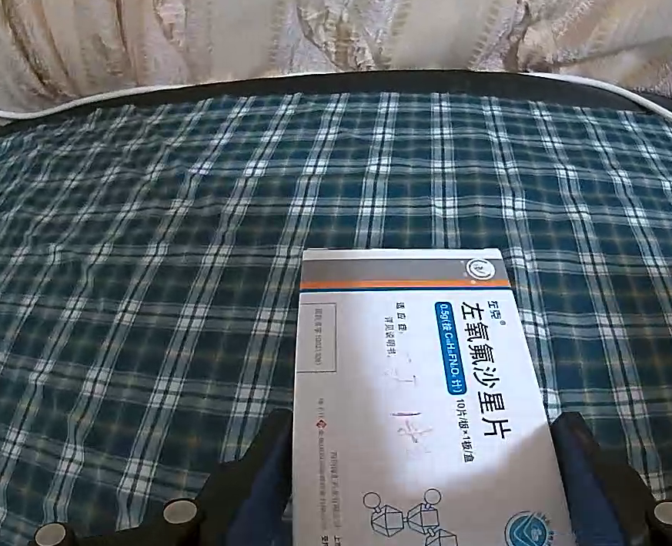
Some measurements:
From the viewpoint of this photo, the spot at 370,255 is 142 millimetres away.
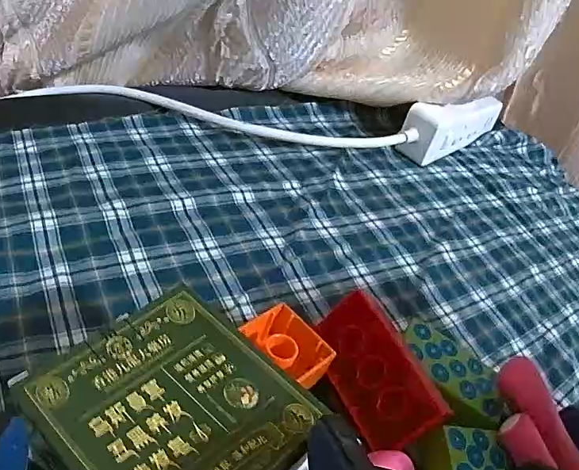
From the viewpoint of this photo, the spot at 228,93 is 372 millimetres away.
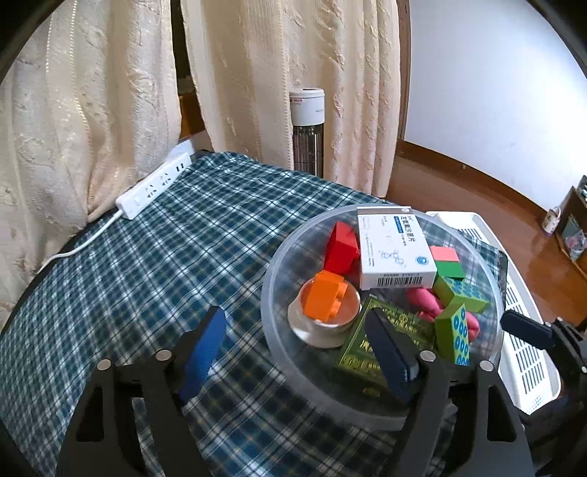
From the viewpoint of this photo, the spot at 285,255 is 204 millimetres away.
